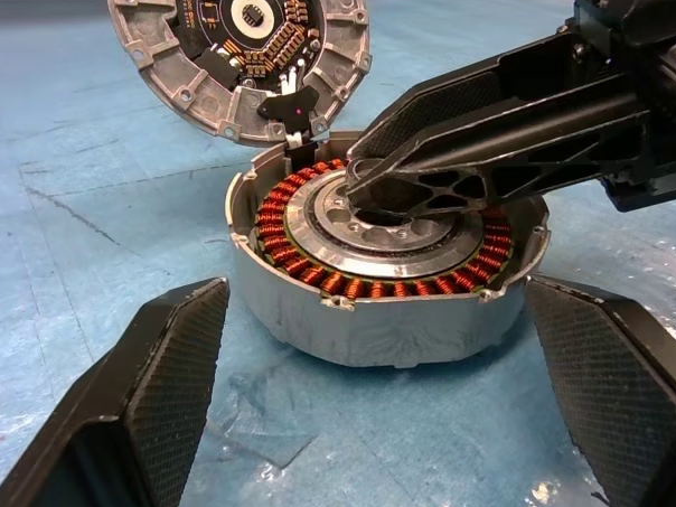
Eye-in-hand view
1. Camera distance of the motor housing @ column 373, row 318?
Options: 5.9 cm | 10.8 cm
10.8 cm
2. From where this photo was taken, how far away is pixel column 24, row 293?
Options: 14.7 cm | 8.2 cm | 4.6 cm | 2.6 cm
14.7 cm
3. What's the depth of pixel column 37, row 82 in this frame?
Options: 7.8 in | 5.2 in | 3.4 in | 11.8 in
11.8 in
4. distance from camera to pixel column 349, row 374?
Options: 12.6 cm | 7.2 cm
12.6 cm
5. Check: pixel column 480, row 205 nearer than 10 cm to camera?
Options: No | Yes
No
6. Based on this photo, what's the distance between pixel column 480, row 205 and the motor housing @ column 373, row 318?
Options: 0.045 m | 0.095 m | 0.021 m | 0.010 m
0.045 m
